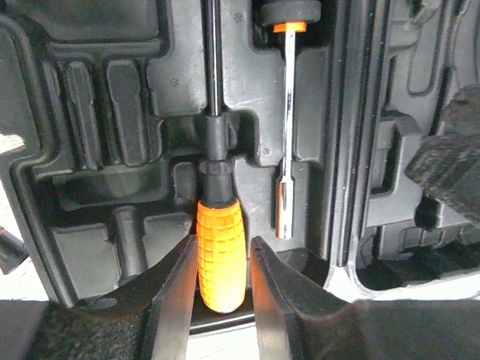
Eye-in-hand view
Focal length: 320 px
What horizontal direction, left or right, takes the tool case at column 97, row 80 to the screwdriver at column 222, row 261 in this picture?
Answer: Right
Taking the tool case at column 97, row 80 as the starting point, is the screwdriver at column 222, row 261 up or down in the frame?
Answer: Down
